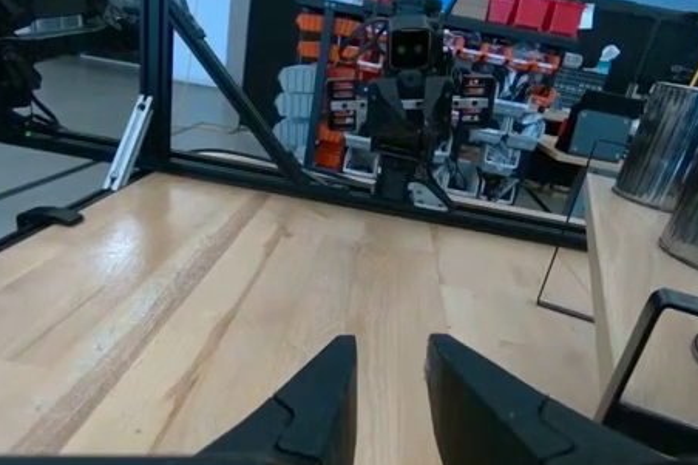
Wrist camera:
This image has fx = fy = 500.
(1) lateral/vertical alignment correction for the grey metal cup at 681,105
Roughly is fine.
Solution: right by 238 mm / up by 39 mm
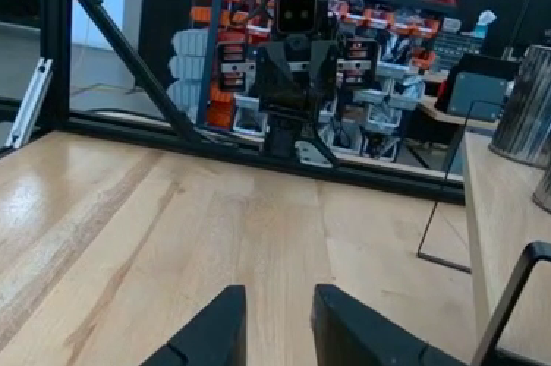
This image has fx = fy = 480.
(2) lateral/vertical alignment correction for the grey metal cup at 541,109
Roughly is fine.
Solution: right by 237 mm / up by 8 mm
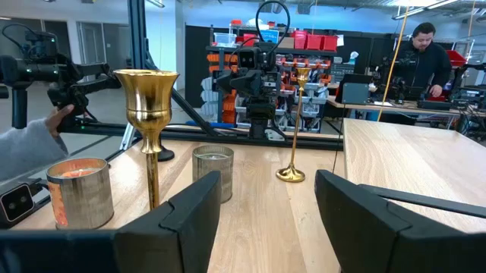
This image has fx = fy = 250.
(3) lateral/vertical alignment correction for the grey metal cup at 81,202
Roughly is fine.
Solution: left by 239 mm / down by 151 mm
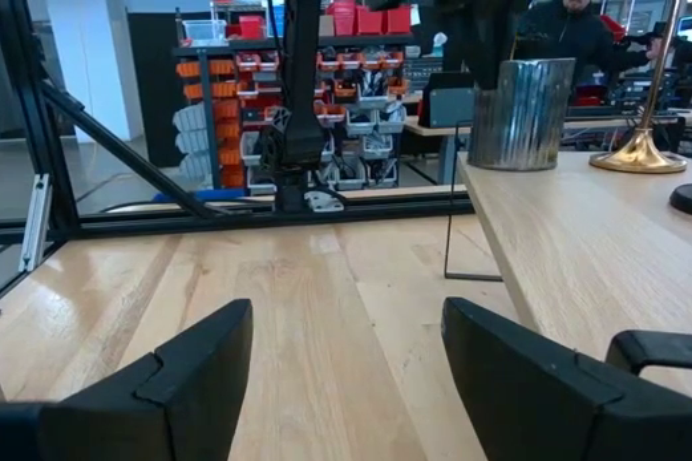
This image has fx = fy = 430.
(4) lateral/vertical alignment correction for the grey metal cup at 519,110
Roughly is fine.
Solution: right by 165 mm / up by 32 mm
